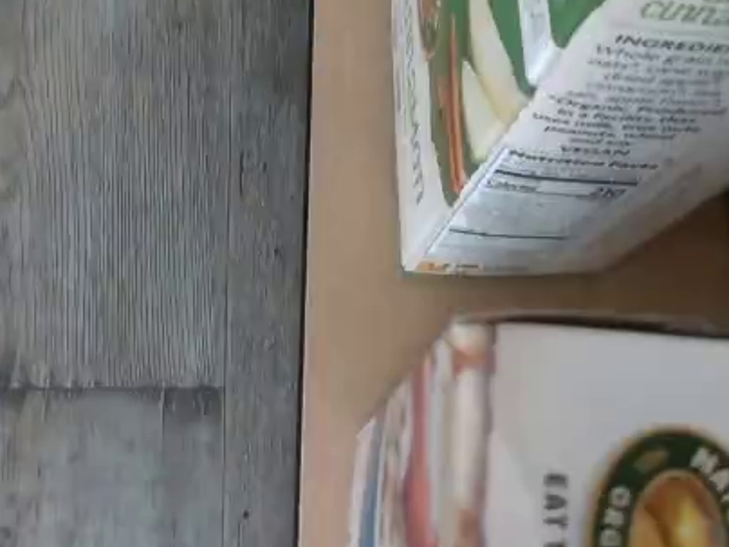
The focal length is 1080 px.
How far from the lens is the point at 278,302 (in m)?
0.414

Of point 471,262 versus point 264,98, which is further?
point 264,98

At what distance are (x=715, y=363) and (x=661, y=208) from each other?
0.144 metres

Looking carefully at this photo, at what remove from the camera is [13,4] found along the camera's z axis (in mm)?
434

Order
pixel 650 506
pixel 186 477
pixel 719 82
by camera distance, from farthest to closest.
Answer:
pixel 186 477 → pixel 719 82 → pixel 650 506

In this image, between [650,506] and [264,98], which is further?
[264,98]

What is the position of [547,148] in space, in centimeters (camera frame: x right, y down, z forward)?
(3.7, -2.5, 22.0)

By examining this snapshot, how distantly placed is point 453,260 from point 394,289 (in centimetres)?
2.8

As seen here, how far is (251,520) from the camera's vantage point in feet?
1.295

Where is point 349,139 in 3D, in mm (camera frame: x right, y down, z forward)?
(-5, -43, 350)

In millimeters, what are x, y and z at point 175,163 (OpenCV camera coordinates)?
(-73, -43, 424)

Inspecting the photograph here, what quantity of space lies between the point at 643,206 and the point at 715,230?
0.104 meters

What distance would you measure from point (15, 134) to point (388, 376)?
0.187 metres

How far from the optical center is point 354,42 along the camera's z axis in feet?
1.171

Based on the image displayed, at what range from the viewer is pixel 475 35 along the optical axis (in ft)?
0.746

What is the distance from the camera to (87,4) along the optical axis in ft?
1.434

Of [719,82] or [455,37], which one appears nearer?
[719,82]

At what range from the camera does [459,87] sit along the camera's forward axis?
242 mm

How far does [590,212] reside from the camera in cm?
26.6

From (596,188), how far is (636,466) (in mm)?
128

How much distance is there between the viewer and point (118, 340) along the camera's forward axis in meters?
0.406

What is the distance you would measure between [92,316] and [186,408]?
4.9 centimetres

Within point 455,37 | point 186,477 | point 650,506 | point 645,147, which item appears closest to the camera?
point 650,506
